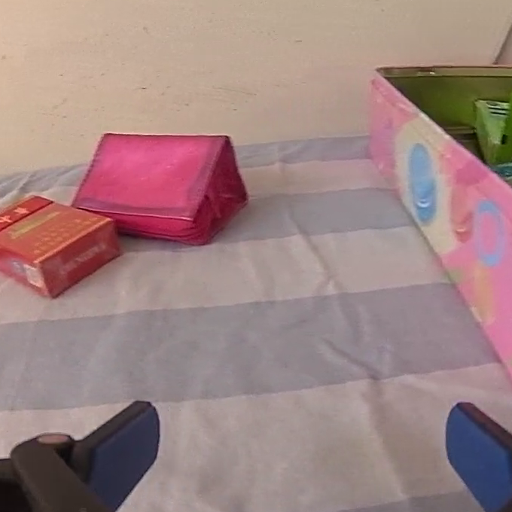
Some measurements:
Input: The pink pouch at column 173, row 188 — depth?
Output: Somewhere near 0.312 m.
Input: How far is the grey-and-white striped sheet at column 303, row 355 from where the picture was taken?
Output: It's about 0.233 m away.
